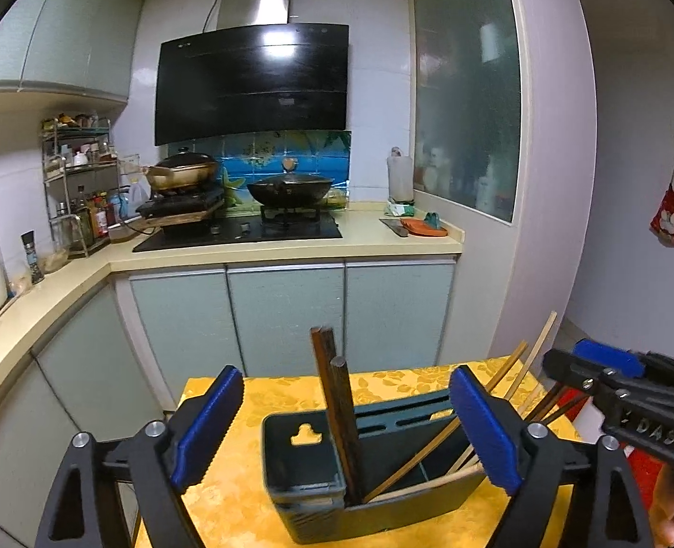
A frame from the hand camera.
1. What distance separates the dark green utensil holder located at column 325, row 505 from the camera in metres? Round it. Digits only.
0.17
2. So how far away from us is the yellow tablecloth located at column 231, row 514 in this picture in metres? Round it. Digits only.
0.25
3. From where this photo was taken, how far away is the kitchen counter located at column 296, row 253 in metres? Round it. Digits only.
0.86
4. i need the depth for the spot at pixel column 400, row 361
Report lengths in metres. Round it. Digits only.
1.08
